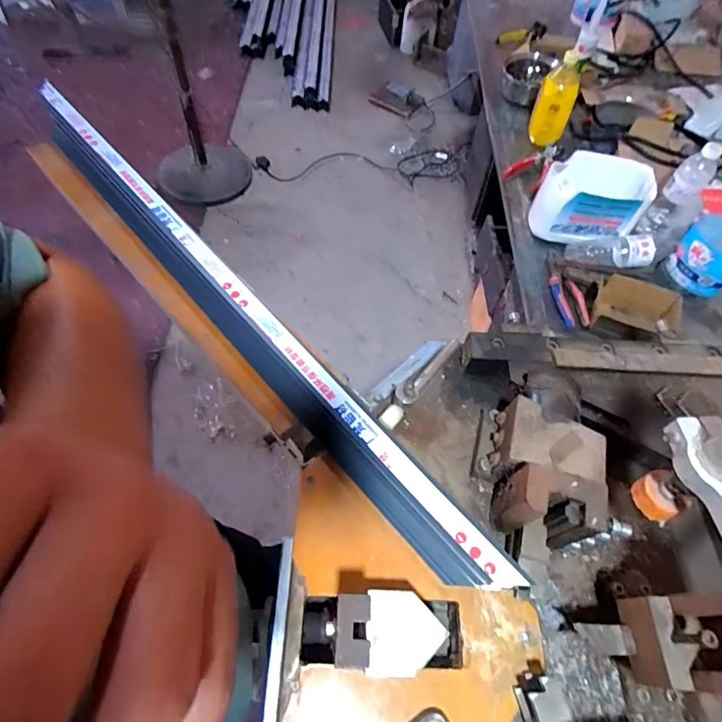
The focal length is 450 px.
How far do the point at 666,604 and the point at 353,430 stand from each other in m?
0.347

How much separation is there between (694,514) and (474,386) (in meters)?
0.317

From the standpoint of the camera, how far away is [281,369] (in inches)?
24.58

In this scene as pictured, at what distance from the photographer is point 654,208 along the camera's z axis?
3.318 ft

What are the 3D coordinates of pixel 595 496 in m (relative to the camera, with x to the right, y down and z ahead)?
(0.237, 0.137, 0.459)

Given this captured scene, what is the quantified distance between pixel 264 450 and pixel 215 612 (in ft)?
5.277

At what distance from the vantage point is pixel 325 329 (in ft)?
6.190

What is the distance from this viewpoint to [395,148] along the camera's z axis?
2.659 metres

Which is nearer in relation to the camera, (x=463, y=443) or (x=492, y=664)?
(x=492, y=664)

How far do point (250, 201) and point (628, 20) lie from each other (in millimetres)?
1755

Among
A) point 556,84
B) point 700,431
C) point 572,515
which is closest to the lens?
point 700,431

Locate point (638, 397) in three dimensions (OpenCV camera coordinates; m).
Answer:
(0.376, 0.049, 0.614)

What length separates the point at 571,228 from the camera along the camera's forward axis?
3.229ft

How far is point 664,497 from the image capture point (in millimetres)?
423

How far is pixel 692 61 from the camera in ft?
4.825

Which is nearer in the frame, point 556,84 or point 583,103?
point 556,84

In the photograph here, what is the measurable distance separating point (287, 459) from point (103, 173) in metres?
1.110

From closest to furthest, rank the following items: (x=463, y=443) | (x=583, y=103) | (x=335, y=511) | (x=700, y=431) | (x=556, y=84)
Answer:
(x=700, y=431), (x=335, y=511), (x=463, y=443), (x=556, y=84), (x=583, y=103)

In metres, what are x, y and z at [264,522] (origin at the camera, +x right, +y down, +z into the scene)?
(-0.321, 0.535, 1.506)

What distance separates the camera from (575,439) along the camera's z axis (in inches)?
20.63

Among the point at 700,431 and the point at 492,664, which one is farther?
the point at 492,664

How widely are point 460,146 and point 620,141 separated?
156.8 centimetres

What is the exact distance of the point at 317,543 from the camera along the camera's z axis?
537mm
